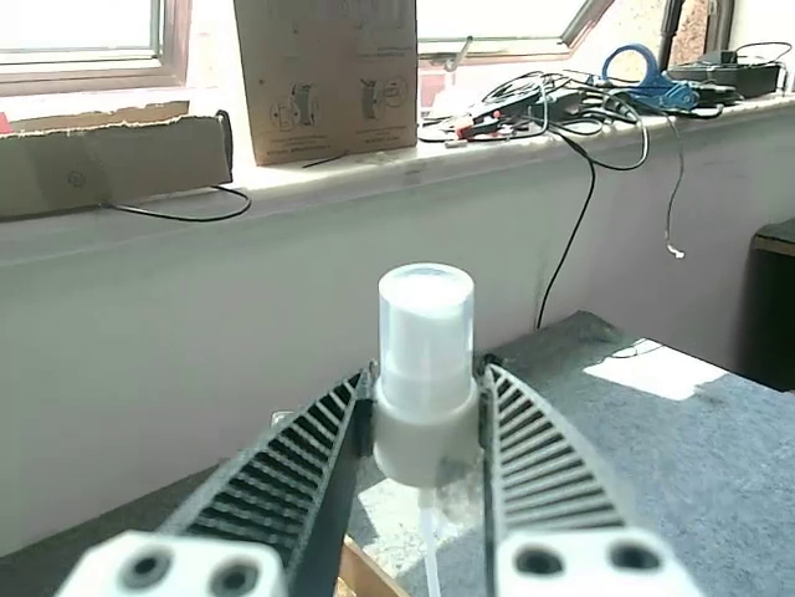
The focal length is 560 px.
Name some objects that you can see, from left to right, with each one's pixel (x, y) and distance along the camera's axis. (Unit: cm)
torn cardboard box: [55, 171], 35.6 cm
torn cardboard box: [153, 112], 46.4 cm
tall cardboard box: [323, 78], 51.4 cm

